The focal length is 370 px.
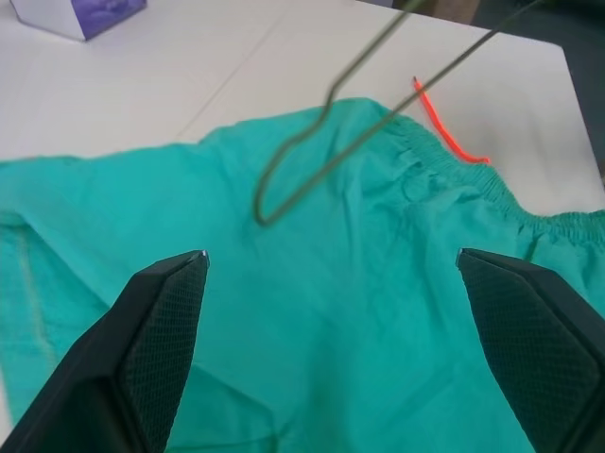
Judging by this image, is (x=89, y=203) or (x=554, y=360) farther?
(x=89, y=203)

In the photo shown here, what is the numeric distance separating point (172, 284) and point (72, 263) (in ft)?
0.517

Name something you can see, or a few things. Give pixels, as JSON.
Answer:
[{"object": "orange-pink drawstring", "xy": [450, 142]}]

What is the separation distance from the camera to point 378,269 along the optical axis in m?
0.237

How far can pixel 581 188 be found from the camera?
1.123 ft

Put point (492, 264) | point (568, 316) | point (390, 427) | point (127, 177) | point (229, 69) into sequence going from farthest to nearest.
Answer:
point (229, 69)
point (127, 177)
point (390, 427)
point (492, 264)
point (568, 316)

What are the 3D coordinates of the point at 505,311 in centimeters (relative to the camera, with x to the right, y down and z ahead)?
(4.5, 1.8, 8.2)

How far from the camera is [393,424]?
183mm

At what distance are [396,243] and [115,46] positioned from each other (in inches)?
14.52

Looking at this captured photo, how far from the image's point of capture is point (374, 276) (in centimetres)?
23.3

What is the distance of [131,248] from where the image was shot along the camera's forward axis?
22.2 centimetres

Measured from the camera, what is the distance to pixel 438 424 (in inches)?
7.23

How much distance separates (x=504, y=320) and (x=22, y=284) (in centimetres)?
23.6

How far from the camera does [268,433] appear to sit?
0.176 meters

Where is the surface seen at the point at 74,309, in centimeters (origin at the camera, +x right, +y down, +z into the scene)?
(-12.3, 4.3, 19.9)

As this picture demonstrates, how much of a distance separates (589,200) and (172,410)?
391 millimetres

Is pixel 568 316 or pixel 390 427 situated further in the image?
pixel 390 427

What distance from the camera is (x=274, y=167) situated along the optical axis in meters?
0.278
